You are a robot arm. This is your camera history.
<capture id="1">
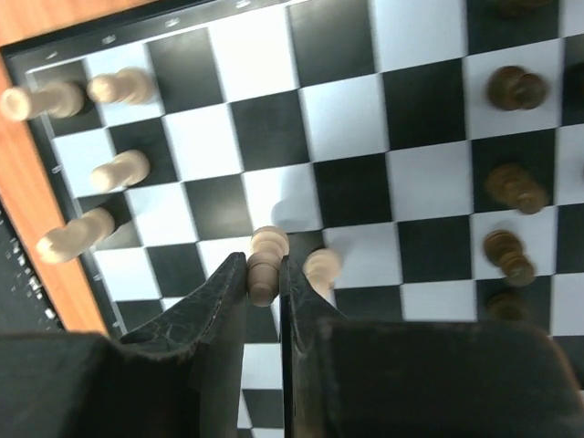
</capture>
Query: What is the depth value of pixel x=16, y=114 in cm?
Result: approx. 15.6 centimeters
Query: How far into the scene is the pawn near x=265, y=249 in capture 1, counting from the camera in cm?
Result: approx. 15.3 centimeters
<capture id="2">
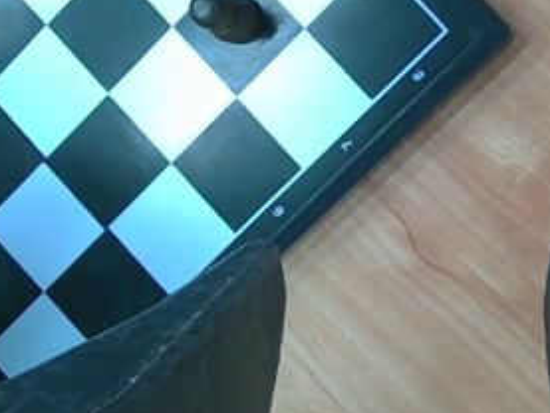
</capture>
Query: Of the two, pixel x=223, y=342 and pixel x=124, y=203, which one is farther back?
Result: pixel x=124, y=203
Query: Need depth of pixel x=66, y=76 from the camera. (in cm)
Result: approx. 30.1 centimeters
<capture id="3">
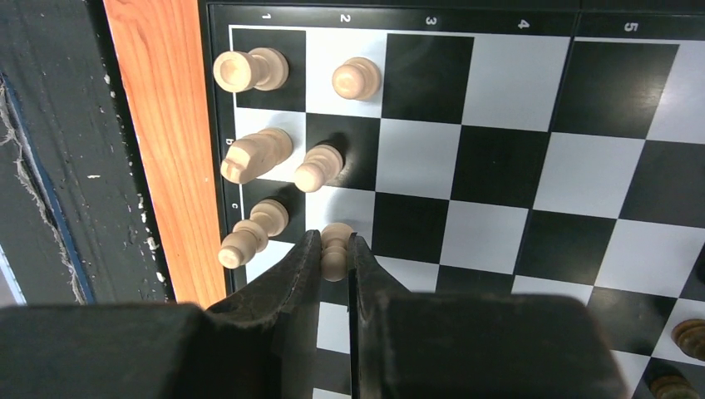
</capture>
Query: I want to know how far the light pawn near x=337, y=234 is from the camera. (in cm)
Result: approx. 14.8 centimeters
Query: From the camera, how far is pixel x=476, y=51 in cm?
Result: approx. 12.9 centimeters
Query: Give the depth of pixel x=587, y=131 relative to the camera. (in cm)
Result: approx. 13.0 centimeters
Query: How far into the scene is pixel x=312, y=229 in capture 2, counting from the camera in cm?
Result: approx. 29.6 centimeters
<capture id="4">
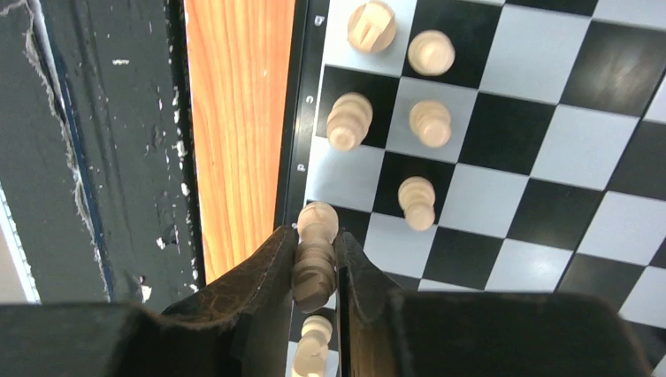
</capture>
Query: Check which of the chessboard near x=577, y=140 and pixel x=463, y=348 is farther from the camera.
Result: the chessboard near x=577, y=140
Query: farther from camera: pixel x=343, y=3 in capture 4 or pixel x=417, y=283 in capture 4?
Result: pixel x=417, y=283 in capture 4
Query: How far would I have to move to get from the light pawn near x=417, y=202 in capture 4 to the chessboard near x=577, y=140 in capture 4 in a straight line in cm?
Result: approx. 7.1 centimeters
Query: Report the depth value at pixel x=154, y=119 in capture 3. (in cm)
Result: approx. 18.5 centimeters
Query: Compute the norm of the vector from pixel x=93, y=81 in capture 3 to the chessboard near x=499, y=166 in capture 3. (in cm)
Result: approx. 20.3 centimeters
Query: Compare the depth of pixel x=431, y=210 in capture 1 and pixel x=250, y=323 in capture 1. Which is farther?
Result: pixel x=250, y=323 in capture 1
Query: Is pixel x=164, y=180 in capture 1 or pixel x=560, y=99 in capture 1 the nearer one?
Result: pixel x=560, y=99 in capture 1
